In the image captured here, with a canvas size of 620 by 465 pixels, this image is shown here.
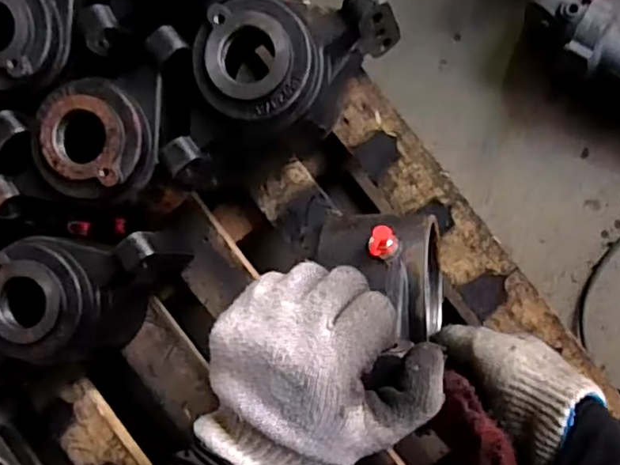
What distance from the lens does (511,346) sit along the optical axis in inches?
14.96

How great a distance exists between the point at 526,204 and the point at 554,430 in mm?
337

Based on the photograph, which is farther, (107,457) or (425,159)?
(107,457)

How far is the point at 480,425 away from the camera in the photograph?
334 mm

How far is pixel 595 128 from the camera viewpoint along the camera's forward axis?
1.991ft

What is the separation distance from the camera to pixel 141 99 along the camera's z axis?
559 mm

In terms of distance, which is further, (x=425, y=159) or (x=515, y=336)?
(x=425, y=159)

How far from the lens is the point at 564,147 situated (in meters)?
0.62

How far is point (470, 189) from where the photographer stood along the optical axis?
2.118 ft

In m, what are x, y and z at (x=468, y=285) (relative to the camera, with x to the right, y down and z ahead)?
(0.149, 0.049, 0.543)

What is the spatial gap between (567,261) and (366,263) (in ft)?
1.04

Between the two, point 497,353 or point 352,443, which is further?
point 497,353

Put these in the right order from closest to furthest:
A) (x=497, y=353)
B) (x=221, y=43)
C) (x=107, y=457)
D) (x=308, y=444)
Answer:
1. (x=308, y=444)
2. (x=497, y=353)
3. (x=221, y=43)
4. (x=107, y=457)

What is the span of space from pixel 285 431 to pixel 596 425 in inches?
7.28

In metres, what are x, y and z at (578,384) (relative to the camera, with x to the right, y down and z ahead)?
(0.169, 0.095, 0.349)

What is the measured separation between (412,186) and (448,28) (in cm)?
20.9

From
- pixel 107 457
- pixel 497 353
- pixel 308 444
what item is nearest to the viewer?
pixel 308 444

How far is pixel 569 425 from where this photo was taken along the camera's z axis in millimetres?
335

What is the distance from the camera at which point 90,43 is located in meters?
0.58

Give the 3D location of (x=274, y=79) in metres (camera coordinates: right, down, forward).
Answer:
(-0.022, -0.118, 0.512)

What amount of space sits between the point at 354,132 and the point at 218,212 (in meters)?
0.16

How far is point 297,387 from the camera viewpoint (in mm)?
302

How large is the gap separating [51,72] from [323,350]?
40.5cm
